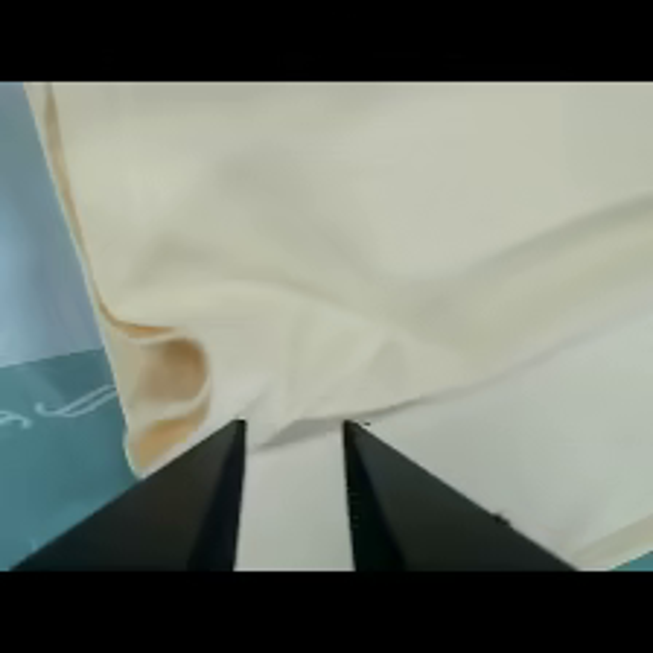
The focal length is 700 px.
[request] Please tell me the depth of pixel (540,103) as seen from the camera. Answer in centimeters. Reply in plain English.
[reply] Looks like 25.3 centimetres.
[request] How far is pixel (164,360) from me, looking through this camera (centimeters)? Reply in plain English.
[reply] 23.3 centimetres.
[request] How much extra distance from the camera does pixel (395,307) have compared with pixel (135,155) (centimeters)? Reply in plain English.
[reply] Estimated 6.3 centimetres.
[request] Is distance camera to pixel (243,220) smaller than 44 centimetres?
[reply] Yes
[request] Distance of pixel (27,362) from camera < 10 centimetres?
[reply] No
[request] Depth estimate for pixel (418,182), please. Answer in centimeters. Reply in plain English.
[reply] Looks like 24.7 centimetres.
